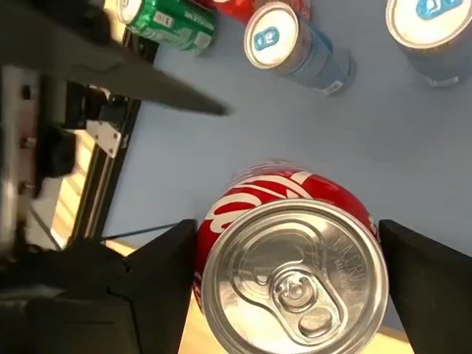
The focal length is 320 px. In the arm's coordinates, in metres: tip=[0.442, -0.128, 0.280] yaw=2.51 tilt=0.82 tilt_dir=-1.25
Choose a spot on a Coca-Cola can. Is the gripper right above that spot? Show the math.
Coca-Cola can: pixel (291, 284)
Spot straight below the gripper: (288, 236)
Gap right in the image ≈ 0.011 m
Gap up in the image ≈ -0.012 m
Image right, in the arm's axes = (cos(yaw), sin(yaw)) = (cos(2.51), sin(2.51)) = (-0.807, 0.590)
Image up, in the arm's axes = (-sin(yaw), cos(yaw)) = (-0.590, -0.807)
Move = gap right · image right + gap up · image up = 0.011 · (-0.807, 0.590) + (-0.012) · (-0.590, -0.807) = (-0.002, 0.016) m
Goal = tip + move = (0.442, -0.128) + (-0.002, 0.016) = (0.440, -0.112) m
Distance to move = √((-0.002)² + 0.016²) = 0.016 m
Lined up (within 0.02 m)? 0.016 < 0.02, so yes
